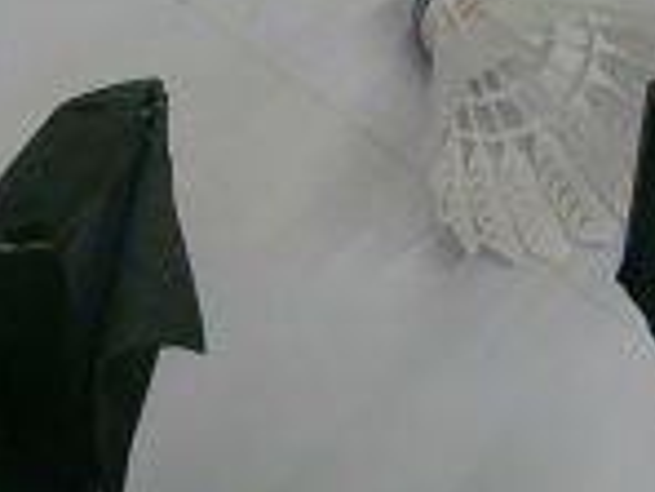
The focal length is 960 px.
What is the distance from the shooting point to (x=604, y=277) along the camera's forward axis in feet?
0.696

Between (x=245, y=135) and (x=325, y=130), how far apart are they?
19mm

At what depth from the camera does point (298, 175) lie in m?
0.217

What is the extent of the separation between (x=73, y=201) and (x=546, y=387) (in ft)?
0.444

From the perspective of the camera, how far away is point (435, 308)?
20.2cm

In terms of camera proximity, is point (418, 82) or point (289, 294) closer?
point (289, 294)

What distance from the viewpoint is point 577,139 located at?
0.226 m

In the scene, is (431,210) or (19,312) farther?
(431,210)

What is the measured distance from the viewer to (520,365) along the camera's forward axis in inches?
7.76

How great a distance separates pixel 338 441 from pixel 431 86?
0.093 meters

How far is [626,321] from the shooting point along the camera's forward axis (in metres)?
0.206

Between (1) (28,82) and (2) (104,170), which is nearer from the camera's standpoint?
(2) (104,170)

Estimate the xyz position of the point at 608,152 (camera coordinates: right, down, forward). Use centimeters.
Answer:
(6.6, -2.2, 22.3)

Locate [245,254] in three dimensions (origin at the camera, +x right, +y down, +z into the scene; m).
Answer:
(-0.017, 0.002, 0.204)

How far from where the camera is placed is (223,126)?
222 mm

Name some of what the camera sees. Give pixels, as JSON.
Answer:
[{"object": "shuttlecock", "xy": [537, 95]}]

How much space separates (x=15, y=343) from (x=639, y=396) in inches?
5.93

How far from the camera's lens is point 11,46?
0.747 ft
